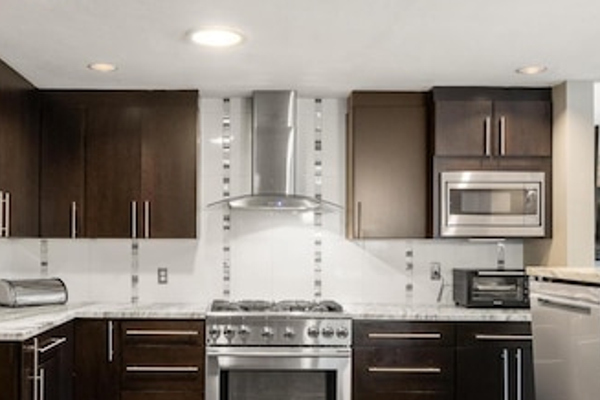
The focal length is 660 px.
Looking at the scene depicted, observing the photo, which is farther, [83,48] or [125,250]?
[125,250]

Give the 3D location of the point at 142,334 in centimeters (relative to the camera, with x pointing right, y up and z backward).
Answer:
(-98, -83, -396)

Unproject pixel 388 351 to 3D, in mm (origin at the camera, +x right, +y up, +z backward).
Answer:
(533, -937, -4095)

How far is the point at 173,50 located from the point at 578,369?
2.43 metres

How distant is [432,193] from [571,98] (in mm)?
997

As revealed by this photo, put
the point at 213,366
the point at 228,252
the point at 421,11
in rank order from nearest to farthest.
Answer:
1. the point at 421,11
2. the point at 213,366
3. the point at 228,252

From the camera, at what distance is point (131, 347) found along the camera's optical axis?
394cm

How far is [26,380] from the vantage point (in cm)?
296

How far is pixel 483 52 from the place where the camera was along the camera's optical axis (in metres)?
3.69

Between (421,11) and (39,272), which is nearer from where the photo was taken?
(421,11)

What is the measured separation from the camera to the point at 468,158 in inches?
175

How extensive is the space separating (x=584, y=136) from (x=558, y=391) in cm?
200

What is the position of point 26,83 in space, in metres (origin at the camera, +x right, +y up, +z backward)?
(-1.73, 0.73, -4.09)

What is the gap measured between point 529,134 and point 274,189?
1669 millimetres

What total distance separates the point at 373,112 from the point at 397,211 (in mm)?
675

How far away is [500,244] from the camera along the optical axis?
15.8 feet

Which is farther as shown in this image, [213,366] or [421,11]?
[213,366]

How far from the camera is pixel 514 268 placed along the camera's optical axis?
189 inches

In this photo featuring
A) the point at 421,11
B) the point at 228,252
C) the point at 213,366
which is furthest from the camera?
the point at 228,252

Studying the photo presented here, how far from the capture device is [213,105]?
4.69 m

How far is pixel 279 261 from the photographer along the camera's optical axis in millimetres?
4698

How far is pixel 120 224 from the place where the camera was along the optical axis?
4.32 meters

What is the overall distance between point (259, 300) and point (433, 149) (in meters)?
1.55
